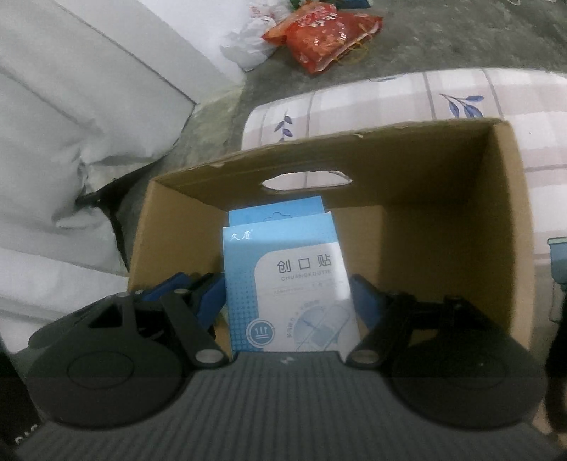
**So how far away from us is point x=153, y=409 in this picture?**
37 millimeters or so.

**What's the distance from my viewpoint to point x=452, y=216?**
188 millimeters from the camera.

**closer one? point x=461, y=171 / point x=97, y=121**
Point x=461, y=171, by the look of it.

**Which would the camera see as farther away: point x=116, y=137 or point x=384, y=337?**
Point x=116, y=137 is farther.

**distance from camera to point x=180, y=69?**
About 988 millimeters.

